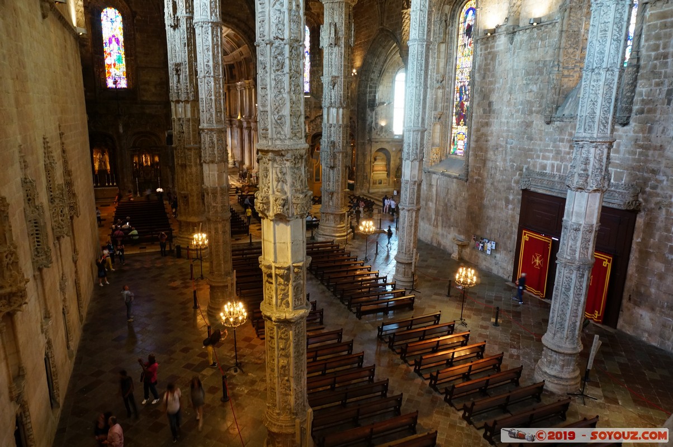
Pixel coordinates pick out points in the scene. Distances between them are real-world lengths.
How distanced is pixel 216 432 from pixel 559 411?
7.51 meters

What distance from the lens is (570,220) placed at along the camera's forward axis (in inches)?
404

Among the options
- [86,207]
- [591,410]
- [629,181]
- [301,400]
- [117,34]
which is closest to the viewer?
[301,400]

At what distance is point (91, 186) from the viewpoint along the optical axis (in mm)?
19891

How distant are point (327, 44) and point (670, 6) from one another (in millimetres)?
13023

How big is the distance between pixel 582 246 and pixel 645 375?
4535 mm

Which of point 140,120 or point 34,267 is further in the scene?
point 140,120

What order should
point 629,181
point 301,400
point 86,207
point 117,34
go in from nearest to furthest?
point 301,400
point 629,181
point 86,207
point 117,34

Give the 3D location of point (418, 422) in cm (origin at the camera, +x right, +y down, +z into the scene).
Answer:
(183, 444, 982)

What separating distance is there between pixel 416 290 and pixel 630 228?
7204 millimetres

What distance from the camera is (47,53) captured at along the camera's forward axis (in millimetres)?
11914

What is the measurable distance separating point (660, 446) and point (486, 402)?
7.76m

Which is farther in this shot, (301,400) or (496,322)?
(496,322)

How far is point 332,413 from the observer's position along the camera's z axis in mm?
9258

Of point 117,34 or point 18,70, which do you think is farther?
point 117,34

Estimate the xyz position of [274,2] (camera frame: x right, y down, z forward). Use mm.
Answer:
(-929, -3295, 6555)

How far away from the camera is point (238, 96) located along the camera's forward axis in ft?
138

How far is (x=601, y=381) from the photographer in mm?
11422

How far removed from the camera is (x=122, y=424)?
951 centimetres

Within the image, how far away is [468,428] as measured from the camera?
957cm

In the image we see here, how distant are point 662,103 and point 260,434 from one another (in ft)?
44.8

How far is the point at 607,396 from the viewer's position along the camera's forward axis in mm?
10828

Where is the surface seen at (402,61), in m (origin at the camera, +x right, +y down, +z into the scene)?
(4.89, -12.09, 32.75)
